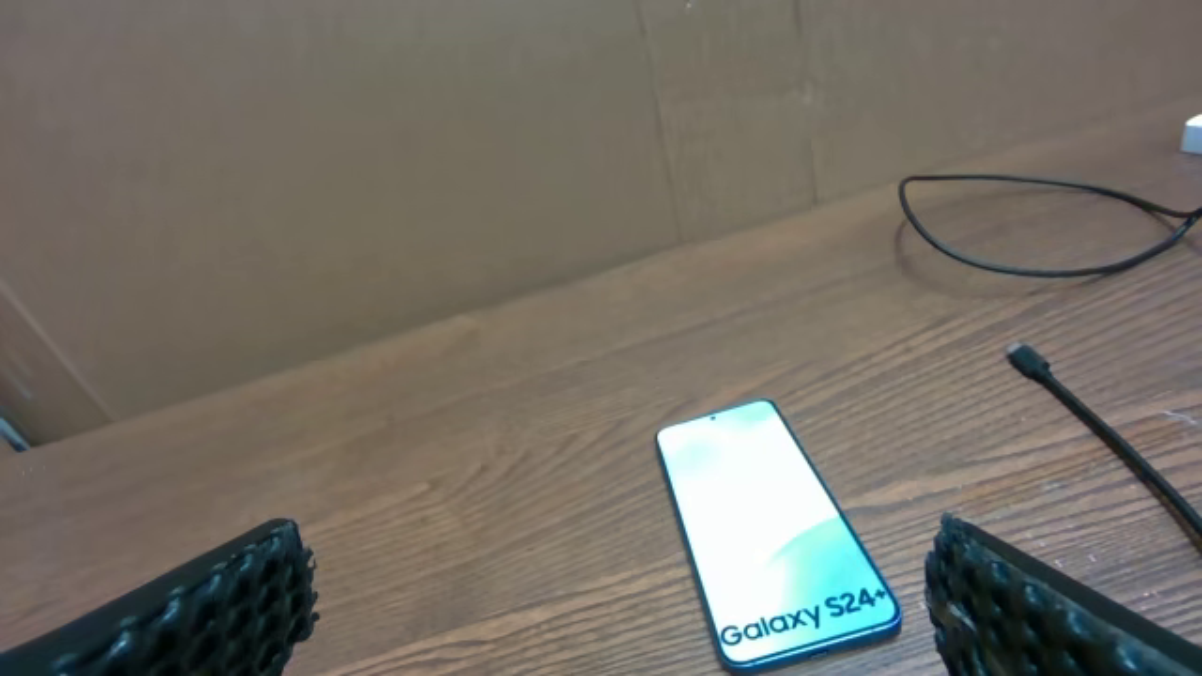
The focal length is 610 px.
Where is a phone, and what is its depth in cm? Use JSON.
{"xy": [799, 599], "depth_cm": 25.5}
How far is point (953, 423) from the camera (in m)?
0.329
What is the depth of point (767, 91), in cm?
58.1
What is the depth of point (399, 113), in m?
0.548
